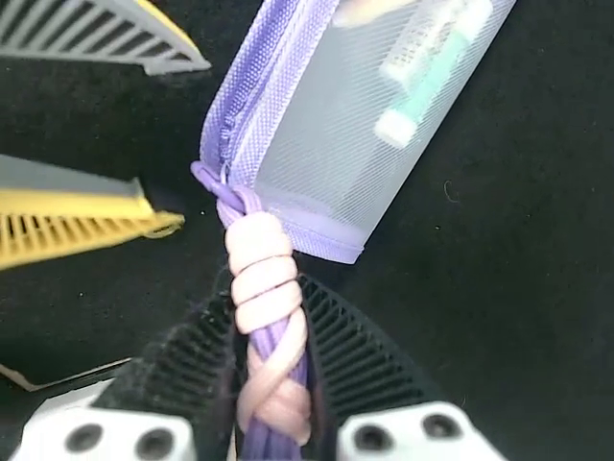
Measured from the camera, point (306,303) is 11.2 cm away.
The vector from point (462,205) to point (306,303) has a length of 16.8 cm.
Between point (331,51) and point (495,310), the one more in the foreground is point (331,51).
Looking through the camera, point (462,205) is about 24.9 cm away.
In camera coordinates, point (565,169) has a depth of 25.3 cm.
